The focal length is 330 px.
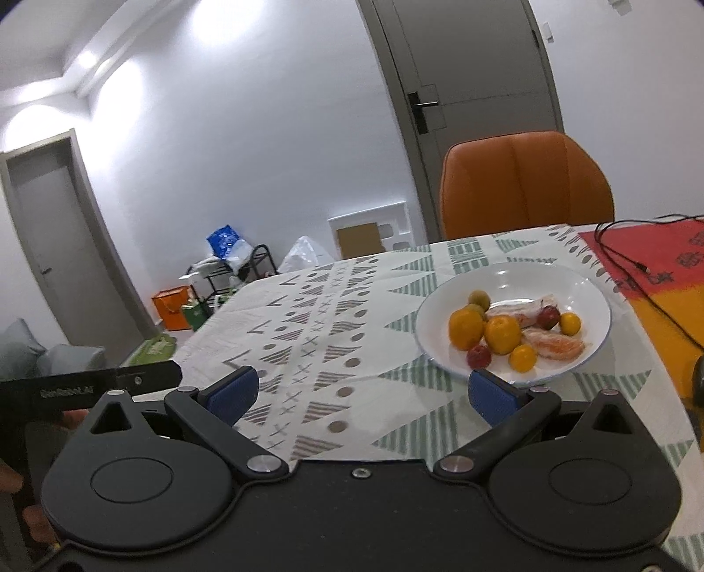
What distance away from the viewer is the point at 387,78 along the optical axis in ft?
4.80

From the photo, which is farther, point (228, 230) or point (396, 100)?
point (228, 230)

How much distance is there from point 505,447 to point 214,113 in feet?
7.29

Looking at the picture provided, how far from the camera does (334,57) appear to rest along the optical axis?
4.742 feet

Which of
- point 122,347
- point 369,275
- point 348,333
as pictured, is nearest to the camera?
point 348,333

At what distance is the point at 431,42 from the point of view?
4.305 feet

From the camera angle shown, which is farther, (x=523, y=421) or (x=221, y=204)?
(x=221, y=204)

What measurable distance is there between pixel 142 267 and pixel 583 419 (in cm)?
310.8

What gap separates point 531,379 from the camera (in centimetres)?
23.8

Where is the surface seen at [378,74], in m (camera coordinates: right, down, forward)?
(0.090, -1.142, 1.459)

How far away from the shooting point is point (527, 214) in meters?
0.78

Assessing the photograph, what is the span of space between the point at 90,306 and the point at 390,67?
2.76 meters

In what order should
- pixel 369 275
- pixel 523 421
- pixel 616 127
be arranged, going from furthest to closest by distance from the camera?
pixel 616 127
pixel 369 275
pixel 523 421

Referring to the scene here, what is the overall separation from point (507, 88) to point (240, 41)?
1553mm

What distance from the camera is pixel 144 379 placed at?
0.17 m

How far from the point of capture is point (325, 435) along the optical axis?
28.5 cm

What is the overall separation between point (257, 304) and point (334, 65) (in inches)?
59.81

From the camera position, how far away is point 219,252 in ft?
6.38

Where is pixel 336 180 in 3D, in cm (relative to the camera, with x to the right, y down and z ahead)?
(-14.1, -62.8, 179.8)

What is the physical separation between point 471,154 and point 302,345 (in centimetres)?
64.8

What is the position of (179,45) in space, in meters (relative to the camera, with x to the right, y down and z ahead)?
(-1.217, -1.638, 1.470)

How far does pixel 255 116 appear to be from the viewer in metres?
1.68

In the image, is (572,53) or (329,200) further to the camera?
(329,200)
